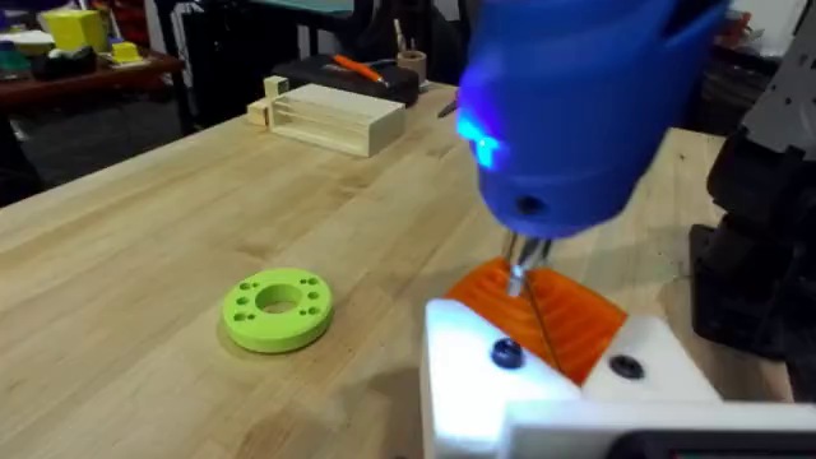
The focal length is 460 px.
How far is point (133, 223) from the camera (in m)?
0.51
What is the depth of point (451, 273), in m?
0.46
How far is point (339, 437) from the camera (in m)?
0.31
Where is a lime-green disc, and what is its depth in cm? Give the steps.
Location: (276, 311)
Endpoints: (222, 311), (332, 311)
Span in the image = 332 - 222 = 110 px
Physical span ~ 8.7 cm
Depth = focal length * physical span / span in the image = 460 * 8.7 / 110 = 36.4 cm
